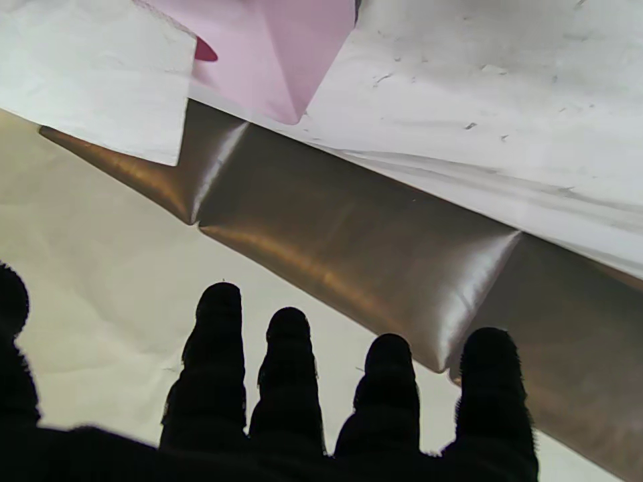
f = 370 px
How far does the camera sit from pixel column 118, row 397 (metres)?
0.480

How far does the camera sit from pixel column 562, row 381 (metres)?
0.407

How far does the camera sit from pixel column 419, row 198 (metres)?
0.483

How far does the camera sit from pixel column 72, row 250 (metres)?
0.545

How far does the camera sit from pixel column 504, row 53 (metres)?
0.193

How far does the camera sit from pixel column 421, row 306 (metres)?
0.452

